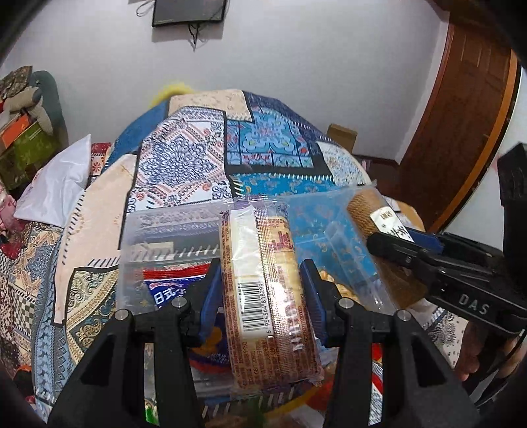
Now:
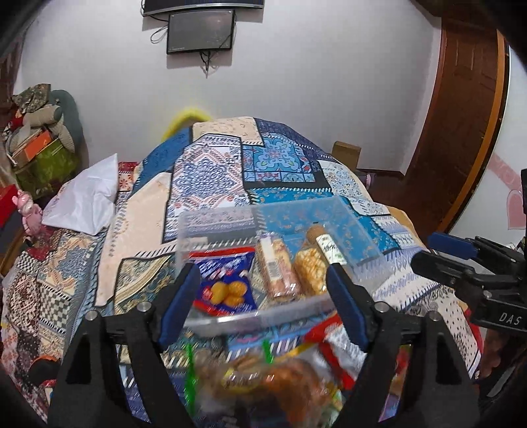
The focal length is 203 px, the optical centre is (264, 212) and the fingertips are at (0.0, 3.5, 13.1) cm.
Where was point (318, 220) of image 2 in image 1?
[321, 219]
